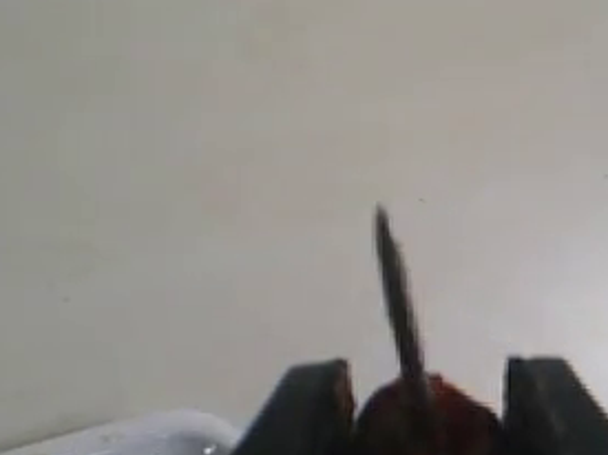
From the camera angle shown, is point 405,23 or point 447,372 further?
point 405,23

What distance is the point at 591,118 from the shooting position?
478 millimetres

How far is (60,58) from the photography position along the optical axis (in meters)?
0.35

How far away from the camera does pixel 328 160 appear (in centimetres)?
39.3

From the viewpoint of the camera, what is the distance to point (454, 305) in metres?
0.40

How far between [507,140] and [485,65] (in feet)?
0.12

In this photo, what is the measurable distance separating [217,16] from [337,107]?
0.06 m

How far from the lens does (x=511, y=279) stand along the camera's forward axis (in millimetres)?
418

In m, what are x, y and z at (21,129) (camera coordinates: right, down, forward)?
(-0.084, -0.030, 0.336)

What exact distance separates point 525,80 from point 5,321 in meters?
0.25

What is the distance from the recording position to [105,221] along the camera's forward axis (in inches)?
13.36

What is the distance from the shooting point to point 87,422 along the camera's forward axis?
12.43 inches

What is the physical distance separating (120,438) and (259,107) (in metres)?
0.13

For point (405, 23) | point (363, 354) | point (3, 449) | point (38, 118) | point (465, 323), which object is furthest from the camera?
point (405, 23)

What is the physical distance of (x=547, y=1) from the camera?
492 mm

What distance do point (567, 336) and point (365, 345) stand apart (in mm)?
96

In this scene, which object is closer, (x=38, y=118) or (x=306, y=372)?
(x=306, y=372)

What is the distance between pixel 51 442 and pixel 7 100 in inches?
4.09

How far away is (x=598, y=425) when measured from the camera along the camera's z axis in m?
0.10

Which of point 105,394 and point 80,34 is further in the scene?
point 80,34

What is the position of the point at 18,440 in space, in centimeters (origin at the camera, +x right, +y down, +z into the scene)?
(-7.5, 5.6, 30.4)

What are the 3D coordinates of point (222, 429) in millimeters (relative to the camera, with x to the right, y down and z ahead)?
(-23, 59, 328)

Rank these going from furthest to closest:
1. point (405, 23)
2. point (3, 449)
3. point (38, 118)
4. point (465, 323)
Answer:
point (405, 23) → point (465, 323) → point (38, 118) → point (3, 449)
